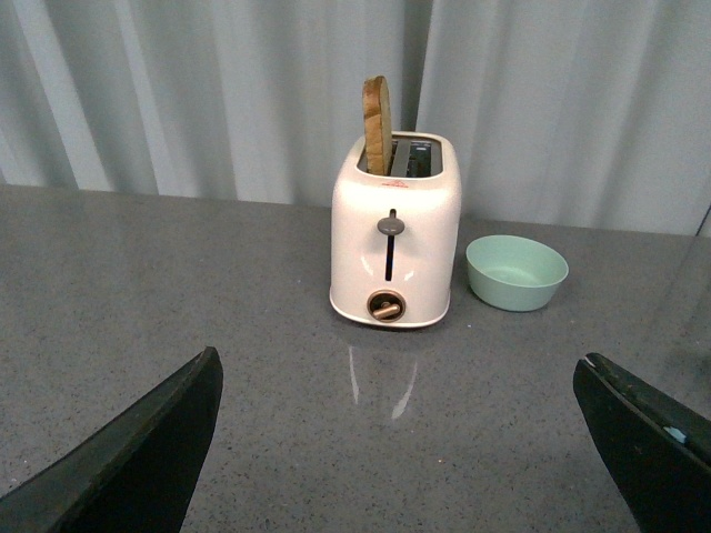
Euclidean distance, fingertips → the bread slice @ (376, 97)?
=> 15.4 inches
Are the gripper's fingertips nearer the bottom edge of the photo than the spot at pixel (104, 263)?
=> Yes
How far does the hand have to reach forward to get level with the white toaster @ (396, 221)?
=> 11.1 inches
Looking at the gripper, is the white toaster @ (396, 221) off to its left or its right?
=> Right
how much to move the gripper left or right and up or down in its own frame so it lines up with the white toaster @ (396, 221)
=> Right by 1.1 inches / down by 3.4 inches
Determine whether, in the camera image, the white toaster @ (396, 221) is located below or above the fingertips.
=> Above
